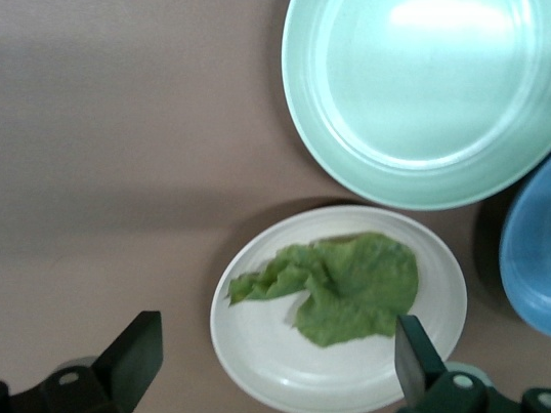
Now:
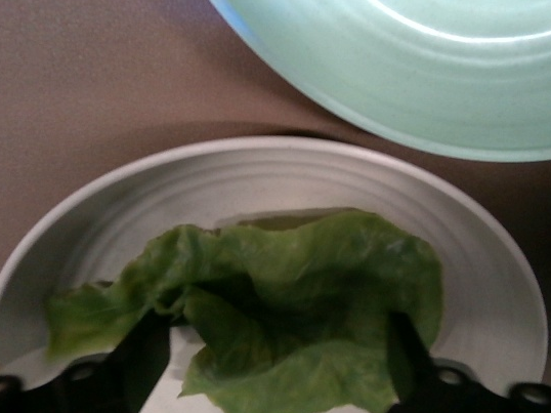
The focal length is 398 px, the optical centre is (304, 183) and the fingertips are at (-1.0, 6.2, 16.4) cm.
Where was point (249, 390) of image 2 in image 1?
[324, 326]
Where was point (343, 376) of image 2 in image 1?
[371, 317]
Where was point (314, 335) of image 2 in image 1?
[357, 295]
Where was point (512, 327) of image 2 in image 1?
[450, 285]
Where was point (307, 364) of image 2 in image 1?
[353, 310]
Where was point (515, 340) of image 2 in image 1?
[453, 292]
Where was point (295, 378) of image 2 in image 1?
[347, 318]
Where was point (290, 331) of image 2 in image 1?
[346, 293]
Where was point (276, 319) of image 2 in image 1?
[340, 287]
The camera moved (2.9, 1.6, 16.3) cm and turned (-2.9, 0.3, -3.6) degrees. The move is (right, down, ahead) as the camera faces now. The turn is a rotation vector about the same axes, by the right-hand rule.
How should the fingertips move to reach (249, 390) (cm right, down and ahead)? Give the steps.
In image 1: (324, 326)
Lens distortion: small
Without the rotation = (324, 326) rotated by (2.9, -0.3, 3.6) degrees = (313, 305)
Parallax in y = 305 - 390 = -85 px
Pixels from centre = 305 - 183 = 122 px
Depth = (focal length * move down - pixels from centre * move ahead) / parallax = (398 * 1.6 - 122 * 16.3) / (-85) = (636.8 - 1988.6) / (-85) = -1351.8 / (-85) = 15.9 cm
Right of the camera = (x - centre x) * depth / focal length = (249 - 304) * 15.9 / 398 = -2.2 cm
Down from the camera = (y - centre y) * depth / focal length = (390 - 183) * 15.9 / 398 = 8.3 cm
From the fingertips = (right, down, depth) - fingertips = (-2.2, 8.3, 15.9) - (-1.0, 6.2, 16.4) = (-1.2, 2.1, -0.5) cm
Would the fingertips close on that exact spot? no
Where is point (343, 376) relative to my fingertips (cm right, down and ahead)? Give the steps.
In image 1: (371, 317)
Lens distortion: small
Without the rotation = (371, 317) rotated by (2.9, -0.3, 3.6) degrees = (360, 299)
Parallax in y = 299 - 376 = -77 px
Pixels from centre = 299 - 183 = 116 px
Depth = (focal length * move down - pixels from centre * move ahead) / parallax = (398 * 1.6 - 116 * 16.3) / (-77) = (636.8 - 1890.8) / (-77) = -1254 / (-77) = 16.3 cm
Right of the camera = (x - centre x) * depth / focal length = (343 - 304) * 16.3 / 398 = 1.6 cm
Down from the camera = (y - centre y) * depth / focal length = (376 - 183) * 16.3 / 398 = 7.9 cm
From the fingertips = (right, down, depth) - fingertips = (1.6, 7.9, 16.3) - (-1.0, 6.2, 16.4) = (2.6, 1.7, -0.1) cm
Would the fingertips close on that exact spot? maybe
